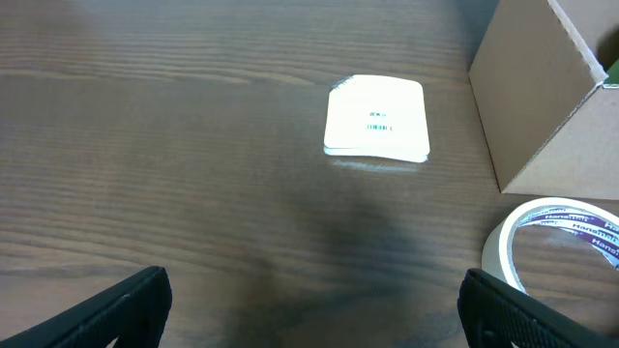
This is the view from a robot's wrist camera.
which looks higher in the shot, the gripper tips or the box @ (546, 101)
the box @ (546, 101)
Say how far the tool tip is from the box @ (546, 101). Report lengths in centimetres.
17.4 centimeters
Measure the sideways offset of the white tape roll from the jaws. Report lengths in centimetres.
right 15.9 centimeters
